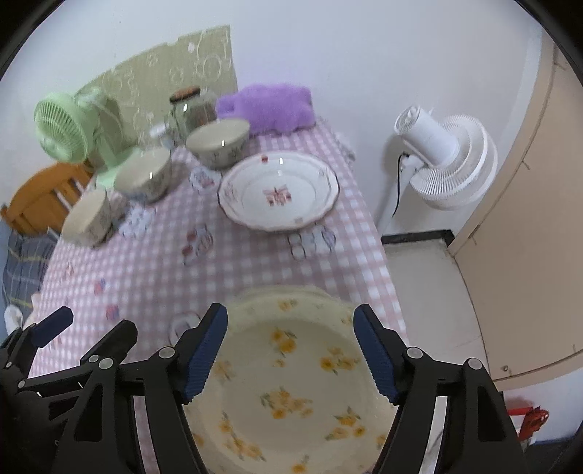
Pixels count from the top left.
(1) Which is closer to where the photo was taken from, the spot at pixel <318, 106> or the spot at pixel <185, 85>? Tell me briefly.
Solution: Pretty sure it's the spot at pixel <185, 85>.
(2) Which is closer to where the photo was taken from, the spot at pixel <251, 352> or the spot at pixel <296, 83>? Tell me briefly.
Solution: Pretty sure it's the spot at pixel <251, 352>.
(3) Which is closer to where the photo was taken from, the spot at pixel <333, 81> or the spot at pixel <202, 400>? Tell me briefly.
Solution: Pretty sure it's the spot at pixel <202, 400>.
